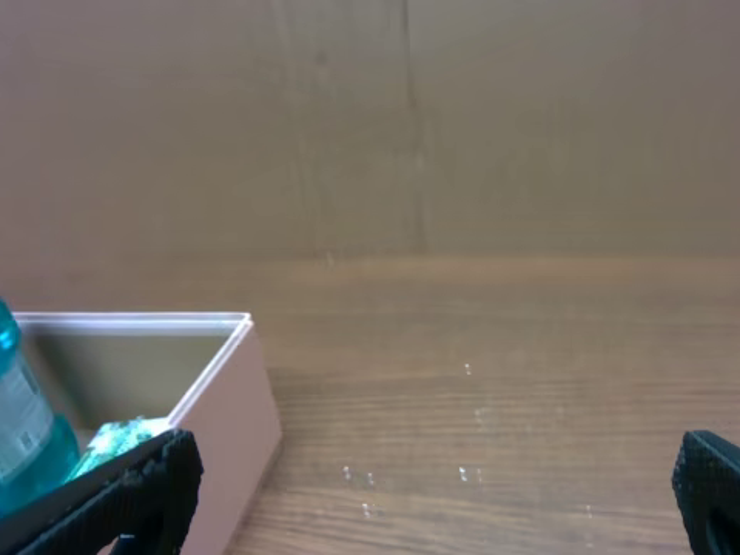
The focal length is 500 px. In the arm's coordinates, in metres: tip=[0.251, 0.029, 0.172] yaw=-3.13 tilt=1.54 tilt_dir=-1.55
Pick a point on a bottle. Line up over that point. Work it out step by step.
Bottle: at (8, 440)
Going straight down, the gripper lands: below the picture
Gap right in the picture ≈ -0.252 m
Gap up in the picture ≈ 0.141 m
Picture right, in the arm's axes = (cos(yaw), sin(yaw)) = (cos(-3.13), sin(-3.13)) = (-1.000, -0.012)
Picture up, in the arm's axes = (-sin(yaw), cos(yaw)) = (0.012, -1.000)
Move = gap right * picture right + gap up * picture up = -0.252 * (-1.000, -0.012) + 0.141 * (0.012, -1.000) = (0.254, -0.138) m
New position = tip + move = (0.251, 0.029) + (0.254, -0.138) = (0.505, -0.109) m
Distance to move = sqrt(0.254^2 + (-0.138)^2) = 0.289 m
Already lined up (within 0.02 m)? 0.289 >= 0.02, so no
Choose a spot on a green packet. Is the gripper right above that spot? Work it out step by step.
Green packet: at (117, 437)
Going straight down, the gripper lands: below the picture
Gap right in the picture ≈ -0.214 m
Gap up in the picture ≈ 0.169 m
Picture right, in the arm's axes = (cos(yaw), sin(yaw)) = (cos(-3.13), sin(-3.13)) = (-1.000, -0.012)
Picture up, in the arm's axes = (-sin(yaw), cos(yaw)) = (0.012, -1.000)
Move = gap right * picture right + gap up * picture up = -0.214 * (-1.000, -0.012) + 0.169 * (0.012, -1.000) = (0.216, -0.166) m
New position = tip + move = (0.251, 0.029) + (0.216, -0.166) = (0.467, -0.137) m
Distance to move = sqrt(0.216^2 + (-0.166)^2) = 0.272 m
Lined up (within 0.02 m)? 0.272 >= 0.02, so no
